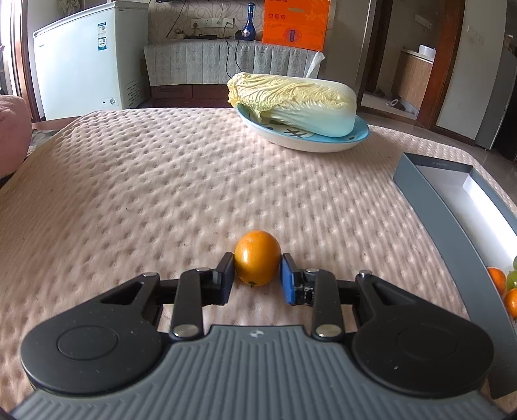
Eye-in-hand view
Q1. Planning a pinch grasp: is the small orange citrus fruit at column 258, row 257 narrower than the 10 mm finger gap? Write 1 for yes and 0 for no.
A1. 0

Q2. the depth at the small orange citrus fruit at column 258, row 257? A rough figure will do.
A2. 138 mm.

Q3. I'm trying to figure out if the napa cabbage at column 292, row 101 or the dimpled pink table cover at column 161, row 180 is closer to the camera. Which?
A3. The dimpled pink table cover.

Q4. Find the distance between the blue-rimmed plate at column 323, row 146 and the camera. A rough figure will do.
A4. 285 mm.

